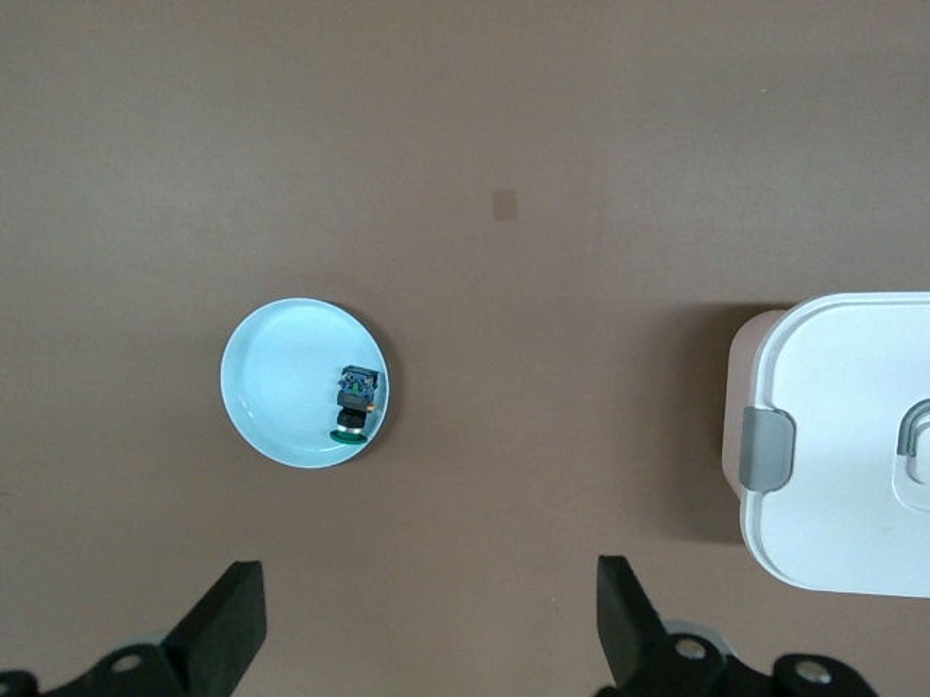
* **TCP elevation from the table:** 425 mm
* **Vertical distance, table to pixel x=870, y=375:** 153 mm
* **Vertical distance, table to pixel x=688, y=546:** 0 mm
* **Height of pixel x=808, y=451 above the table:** 153 mm
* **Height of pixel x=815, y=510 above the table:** 152 mm
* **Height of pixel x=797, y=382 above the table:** 153 mm
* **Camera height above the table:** 576 mm
